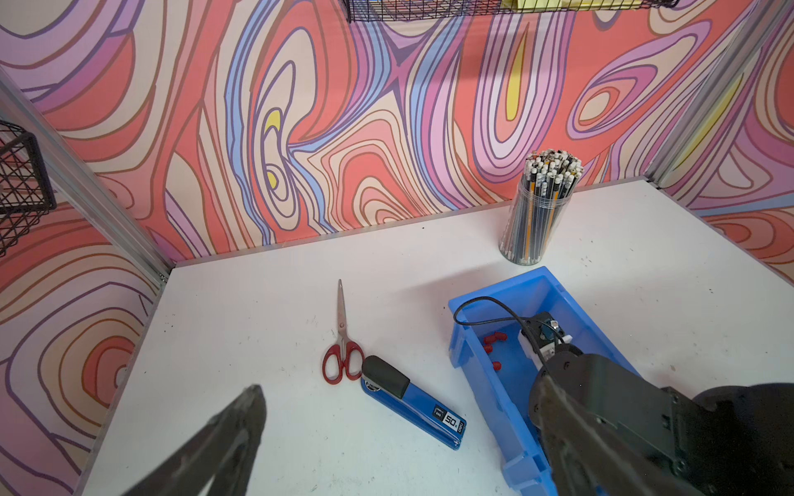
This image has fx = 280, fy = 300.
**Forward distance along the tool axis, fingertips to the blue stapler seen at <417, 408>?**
Estimated 16 centimetres.

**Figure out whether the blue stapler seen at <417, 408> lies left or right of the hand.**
Pretty sure it's right.

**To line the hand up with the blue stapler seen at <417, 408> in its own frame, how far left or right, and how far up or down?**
Go 2 centimetres right and 24 centimetres down.

